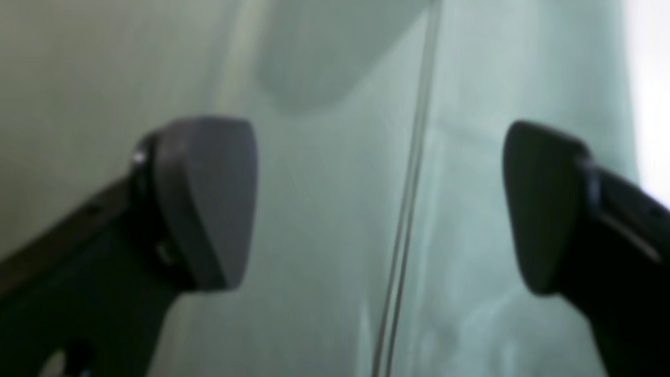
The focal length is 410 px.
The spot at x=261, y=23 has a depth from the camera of 29.0 centimetres.
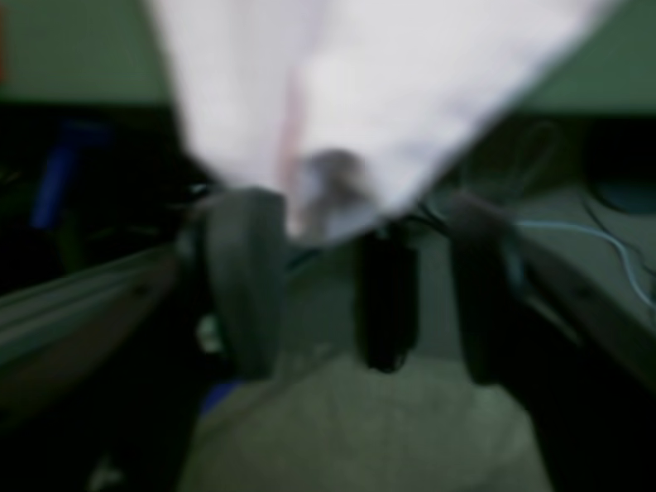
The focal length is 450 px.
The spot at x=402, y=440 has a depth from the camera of 99.2 centimetres.
